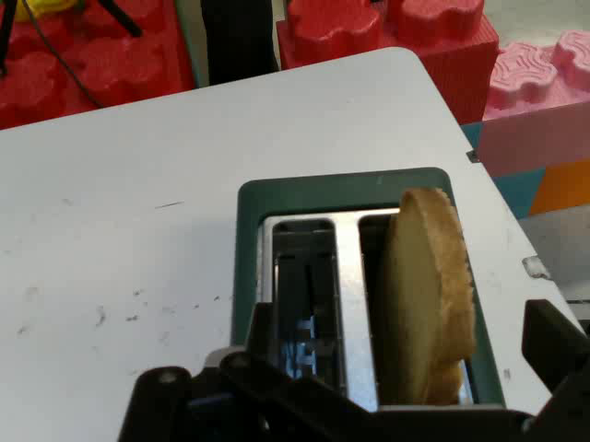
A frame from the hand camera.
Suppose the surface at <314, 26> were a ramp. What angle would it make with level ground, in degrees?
1°.
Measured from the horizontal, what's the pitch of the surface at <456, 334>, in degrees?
51°.
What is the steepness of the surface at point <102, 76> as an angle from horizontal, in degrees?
2°.
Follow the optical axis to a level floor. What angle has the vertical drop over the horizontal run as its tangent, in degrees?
52°.
